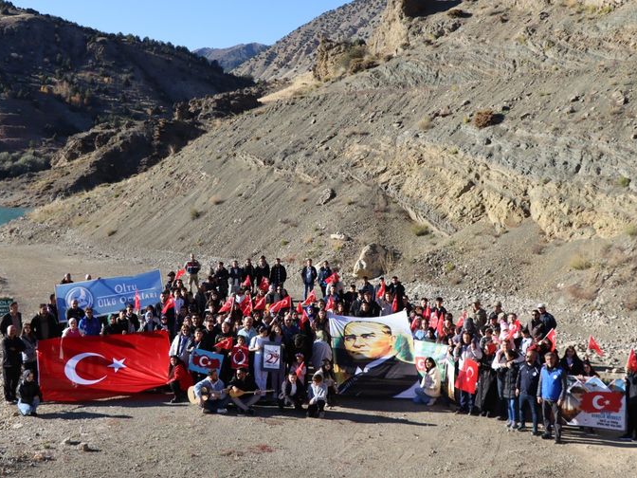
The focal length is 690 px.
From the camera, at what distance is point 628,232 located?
19925mm

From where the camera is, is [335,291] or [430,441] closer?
[430,441]

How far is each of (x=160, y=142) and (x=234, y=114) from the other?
7.49m

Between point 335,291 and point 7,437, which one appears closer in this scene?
point 7,437

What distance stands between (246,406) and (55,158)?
67.3 meters

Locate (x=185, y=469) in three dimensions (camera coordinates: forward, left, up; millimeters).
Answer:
(9299, 1797, -3114)

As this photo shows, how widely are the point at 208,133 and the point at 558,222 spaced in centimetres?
2986

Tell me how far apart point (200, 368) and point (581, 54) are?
965 inches

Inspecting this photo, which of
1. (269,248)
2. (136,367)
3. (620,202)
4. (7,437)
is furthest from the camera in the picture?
(269,248)

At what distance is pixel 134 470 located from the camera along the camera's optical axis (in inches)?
362

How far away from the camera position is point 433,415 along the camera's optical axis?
11.6 metres

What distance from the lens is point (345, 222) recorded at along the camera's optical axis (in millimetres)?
28141

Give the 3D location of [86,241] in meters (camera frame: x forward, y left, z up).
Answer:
(38.68, 13.03, -0.13)

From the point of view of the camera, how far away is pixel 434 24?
4206 centimetres

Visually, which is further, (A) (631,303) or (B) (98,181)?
(B) (98,181)

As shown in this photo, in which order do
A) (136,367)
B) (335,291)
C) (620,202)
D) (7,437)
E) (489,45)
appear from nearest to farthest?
(7,437)
(136,367)
(335,291)
(620,202)
(489,45)

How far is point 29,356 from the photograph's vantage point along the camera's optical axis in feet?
38.8

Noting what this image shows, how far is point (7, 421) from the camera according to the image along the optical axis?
1106cm

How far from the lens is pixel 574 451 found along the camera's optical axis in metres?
9.99

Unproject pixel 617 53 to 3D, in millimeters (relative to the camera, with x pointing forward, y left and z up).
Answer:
(28357, -12205, 7566)

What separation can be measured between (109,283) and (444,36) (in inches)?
1176

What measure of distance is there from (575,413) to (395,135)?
74.8ft

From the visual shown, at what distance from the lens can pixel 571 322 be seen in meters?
17.8
